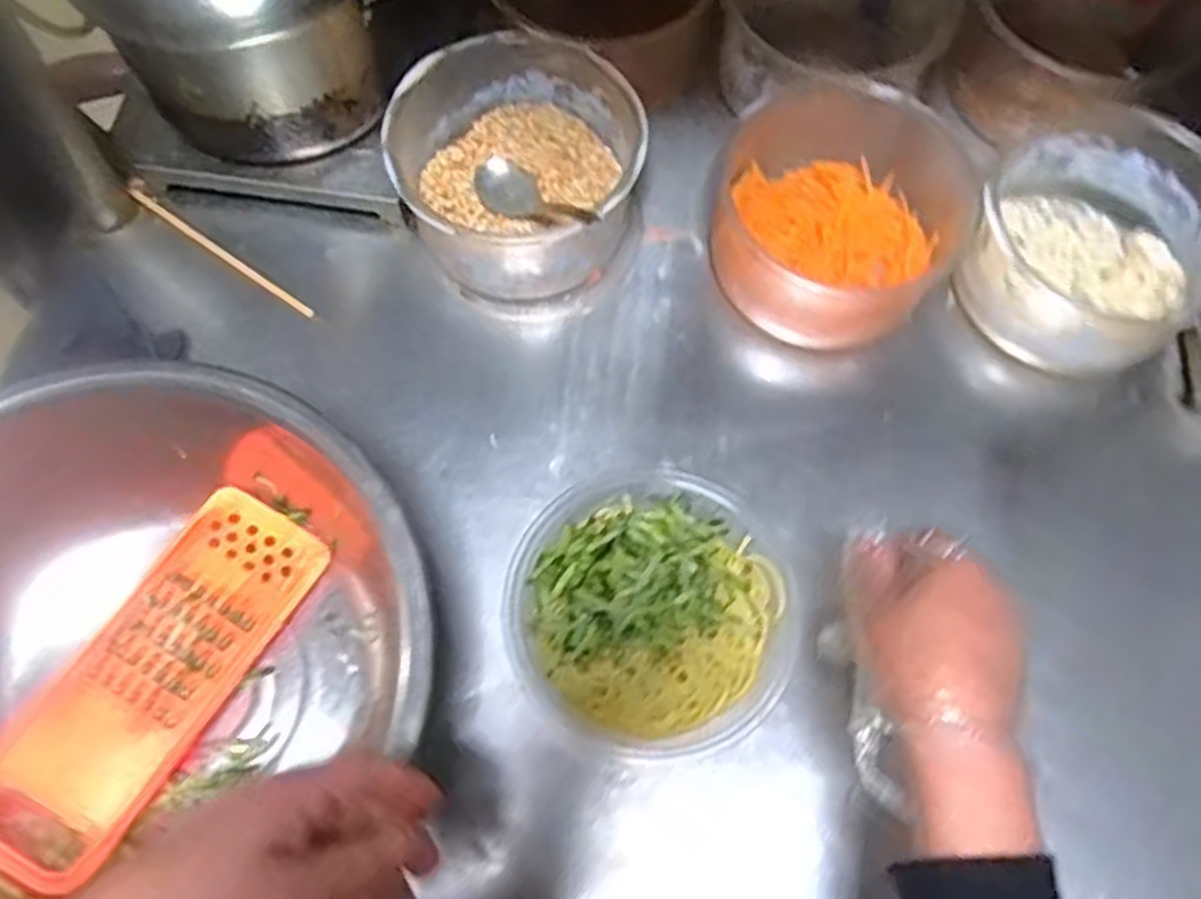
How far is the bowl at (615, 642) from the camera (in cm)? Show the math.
Opposite edges: (503, 618), (799, 620)
Physical span ≈ 17.9 cm
Span in pixels = √((799 − 503)² + (620 − 618)²) = 296 px
Focal length ≈ 890 px
Distance = focal length × physical span / span in pixels = 890 × 17.9 / 296 = 53.8 cm
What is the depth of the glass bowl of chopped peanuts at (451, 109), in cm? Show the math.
Opposite edges: (514, 29), (514, 314)
Physical span ≈ 20.7 cm
Span in pixels = 314 − 29 = 285 px
Distance = focal length × physical span / span in pixels = 890 × 20.7 / 285 = 64.6 cm
